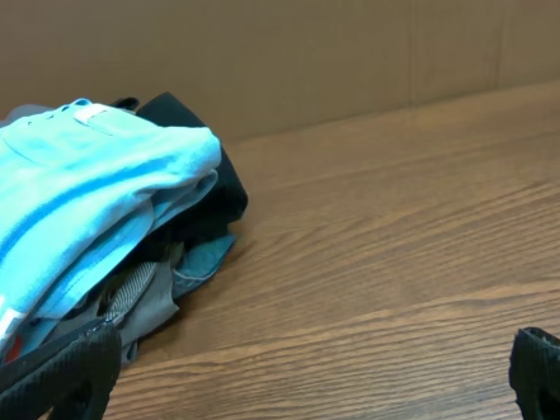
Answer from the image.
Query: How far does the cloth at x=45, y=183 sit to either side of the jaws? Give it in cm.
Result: left by 17.5 centimeters
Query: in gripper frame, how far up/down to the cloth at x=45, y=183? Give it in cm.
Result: down by 3.6 centimeters
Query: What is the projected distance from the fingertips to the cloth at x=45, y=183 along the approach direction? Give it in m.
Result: approximately 0.168 meters
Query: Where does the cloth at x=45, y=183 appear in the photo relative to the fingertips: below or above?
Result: above
